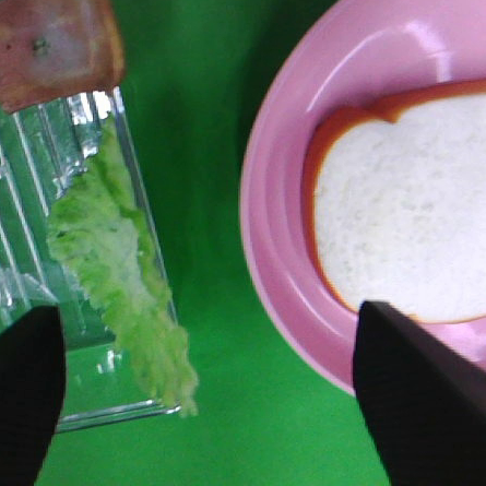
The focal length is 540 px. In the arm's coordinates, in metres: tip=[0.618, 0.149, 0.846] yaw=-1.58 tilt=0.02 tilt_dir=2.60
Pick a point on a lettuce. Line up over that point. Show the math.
Lettuce: pixel (101, 237)
Where the gripper would land: (204, 168)
Offset right in the picture ≈ -0.045 m
Offset up in the picture ≈ -0.030 m
Picture right, in the arm's axes = (cos(yaw), sin(yaw)) = (cos(-1.58), sin(-1.58)) = (-0.009, -1.000)
Picture up, in the arm's axes = (-sin(yaw), cos(yaw)) = (1.000, -0.009)
Move = offset right × picture right + offset up × picture up = -0.045 × (-0.009, -1.000) + (-0.030) × (1.000, -0.009) = (-0.030, 0.045) m
Goal = tip + move = (0.618, 0.149) + (-0.030, 0.045) = (0.588, 0.194) m
Length of the move = √((-0.030)² + 0.045²) = 0.054 m
Lined up before the move (within 0.02 m)? 0.054 ≥ 0.02, so no
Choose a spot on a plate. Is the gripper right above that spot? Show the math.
Plate: pixel (421, 24)
Where the gripper would land: (204, 168)
Offset right in the picture ≈ 0.082 m
Offset up in the picture ≈ 0.062 m
Picture right, in the arm's axes = (cos(yaw), sin(yaw)) = (cos(-1.58), sin(-1.58)) = (-0.009, -1.000)
Picture up, in the arm's axes = (-sin(yaw), cos(yaw)) = (1.000, -0.009)
Move = offset right × picture right + offset up × picture up = 0.082 × (-0.009, -1.000) + 0.062 × (1.000, -0.009) = (0.061, -0.083) m
Goal = tip + move = (0.618, 0.149) + (0.061, -0.083) = (0.679, 0.066) m
Length of the move = √(0.061² + (-0.083)²) = 0.103 m
Lined up (within 0.02 m)? 0.103 ≥ 0.02, so no
